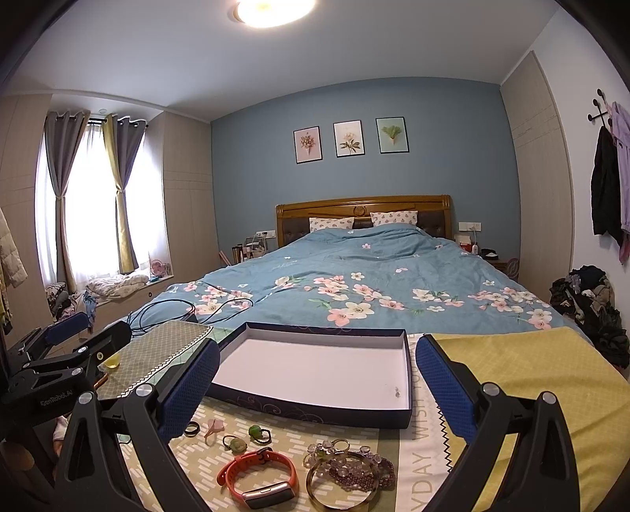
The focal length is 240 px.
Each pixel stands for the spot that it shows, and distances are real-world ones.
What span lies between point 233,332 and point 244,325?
0.035 metres

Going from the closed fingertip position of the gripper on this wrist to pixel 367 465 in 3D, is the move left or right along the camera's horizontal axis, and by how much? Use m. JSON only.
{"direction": "right", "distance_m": 0.046}

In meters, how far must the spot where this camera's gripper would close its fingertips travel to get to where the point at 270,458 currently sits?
0.165

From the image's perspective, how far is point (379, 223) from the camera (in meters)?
2.119

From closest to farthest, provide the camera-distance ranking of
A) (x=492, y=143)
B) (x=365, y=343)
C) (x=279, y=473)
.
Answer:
(x=279, y=473), (x=365, y=343), (x=492, y=143)

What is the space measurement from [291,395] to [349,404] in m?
0.078

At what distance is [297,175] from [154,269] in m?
1.906

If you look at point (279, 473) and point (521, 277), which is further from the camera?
point (521, 277)

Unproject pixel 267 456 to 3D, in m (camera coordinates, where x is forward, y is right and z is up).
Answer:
(0.185, -0.048, -0.181)

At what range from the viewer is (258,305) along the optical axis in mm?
763

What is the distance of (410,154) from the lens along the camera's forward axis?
207.4 centimetres

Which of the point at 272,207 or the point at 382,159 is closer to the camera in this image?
the point at 382,159

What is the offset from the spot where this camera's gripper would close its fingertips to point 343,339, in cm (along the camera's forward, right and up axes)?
(27.6, 4.5, -7.8)

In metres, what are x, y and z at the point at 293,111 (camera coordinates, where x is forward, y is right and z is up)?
(2.304, -0.256, 1.832)

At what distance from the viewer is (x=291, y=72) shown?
70.23 inches

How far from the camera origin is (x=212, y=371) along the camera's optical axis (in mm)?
96

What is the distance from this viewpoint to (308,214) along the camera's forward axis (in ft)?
8.065

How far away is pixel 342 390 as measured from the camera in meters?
0.294

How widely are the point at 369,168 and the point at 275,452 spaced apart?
2.457m

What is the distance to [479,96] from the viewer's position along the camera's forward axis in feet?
5.279

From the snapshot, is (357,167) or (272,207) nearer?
(357,167)

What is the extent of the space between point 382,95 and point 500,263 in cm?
211.4

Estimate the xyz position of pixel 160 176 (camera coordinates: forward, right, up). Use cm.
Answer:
(205.8, -167.8, 103.5)

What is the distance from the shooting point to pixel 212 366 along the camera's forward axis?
0.315ft

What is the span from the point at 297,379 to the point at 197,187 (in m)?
2.917

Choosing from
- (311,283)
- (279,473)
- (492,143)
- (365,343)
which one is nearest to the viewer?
(279,473)

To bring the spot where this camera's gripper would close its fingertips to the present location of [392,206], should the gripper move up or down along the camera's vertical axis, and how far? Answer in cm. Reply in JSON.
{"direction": "up", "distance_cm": 67.1}
